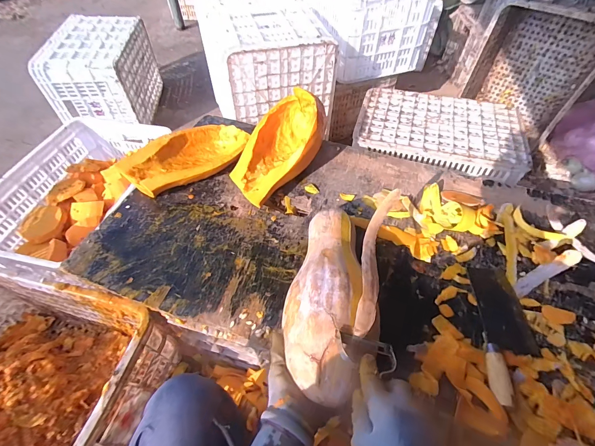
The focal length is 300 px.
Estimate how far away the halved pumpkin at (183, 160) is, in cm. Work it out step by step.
Opposite edges: (126, 178), (248, 133)
Real size across the line of sight ≈ 33.9 cm
Size in the image = √((248 - 126)² + (178 - 133)²) = 130 px
Distance from the camera = focal length · real size / size in the image = 300 · 33.9 / 130 = 78.2 cm
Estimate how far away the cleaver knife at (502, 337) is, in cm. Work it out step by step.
Opposite edges: (486, 268), (512, 406)
Real size across the line of sight ≈ 25.4 cm
Size in the image = √((512 - 486)² + (406 - 268)²) = 140 px
Distance from the camera = focal length · real size / size in the image = 300 · 25.4 / 140 = 54.4 cm
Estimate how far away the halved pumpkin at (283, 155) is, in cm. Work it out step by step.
Opposite edges: (322, 104), (238, 188)
Real size across the line of sight ≈ 30.6 cm
Size in the image = √((322 - 238)² + (188 - 104)²) = 119 px
Distance from the camera = focal length · real size / size in the image = 300 · 30.6 / 119 = 77.1 cm
